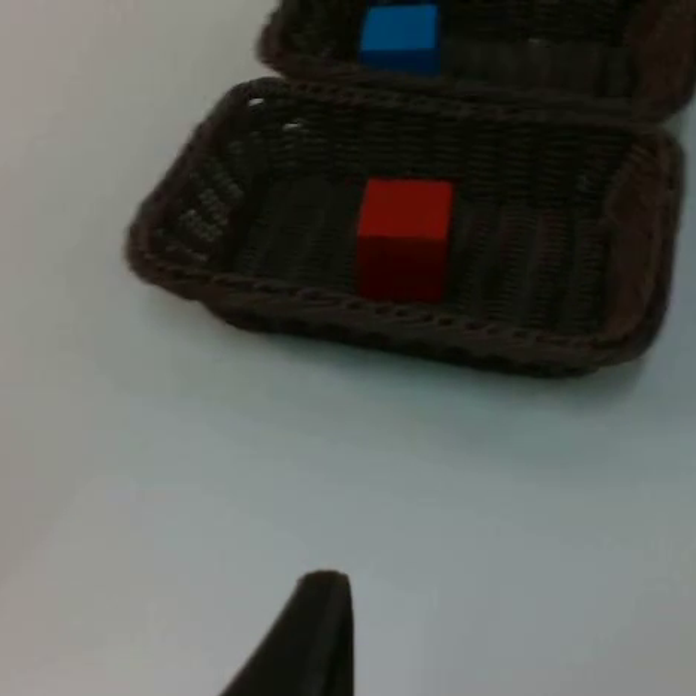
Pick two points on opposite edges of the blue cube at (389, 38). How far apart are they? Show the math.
Real size ≈ 5.2 cm
Endpoints: (362, 38), (438, 38)
Size in pixels = 438 − 362 = 76 px
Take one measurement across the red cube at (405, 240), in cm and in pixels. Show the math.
Real size ≈ 4.8 cm
Endpoints: (359, 236), (447, 244)
Size in pixels = √((447 − 359)² + (244 − 236)²) = 88 px
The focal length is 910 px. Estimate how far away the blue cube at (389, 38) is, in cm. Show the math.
Distance = focal length × real size / size in pixels = 910 × 5.2 / 76 = 62.3 cm
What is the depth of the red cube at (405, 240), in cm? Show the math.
Distance = focal length × real size / size in pixels = 910 × 4.8 / 88 = 49.6 cm
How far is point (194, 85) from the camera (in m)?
0.719
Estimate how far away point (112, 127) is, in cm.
68.6
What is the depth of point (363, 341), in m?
0.515
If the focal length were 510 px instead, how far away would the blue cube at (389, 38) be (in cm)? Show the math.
Distance = focal length × real size / size in pixels = 510 × 5.2 / 76 = 34.9 cm
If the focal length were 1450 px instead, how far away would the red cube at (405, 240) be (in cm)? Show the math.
Distance = focal length × real size / size in pixels = 1450 × 4.8 / 88 = 79.1 cm
